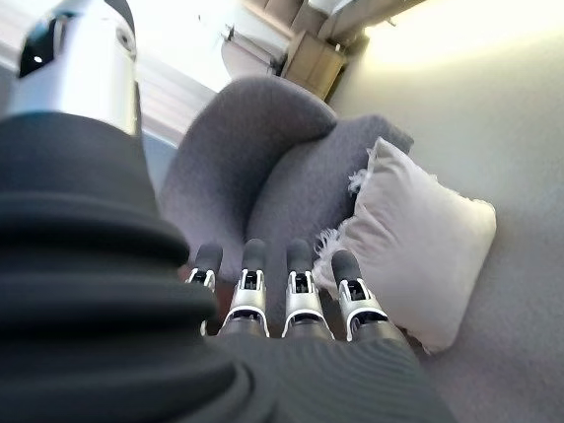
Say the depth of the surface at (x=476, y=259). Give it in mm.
765
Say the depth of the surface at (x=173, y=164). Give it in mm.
1275
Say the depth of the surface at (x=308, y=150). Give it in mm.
1040
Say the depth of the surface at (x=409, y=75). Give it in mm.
1444
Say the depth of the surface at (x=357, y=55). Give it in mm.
2039
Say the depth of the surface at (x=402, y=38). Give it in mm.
1623
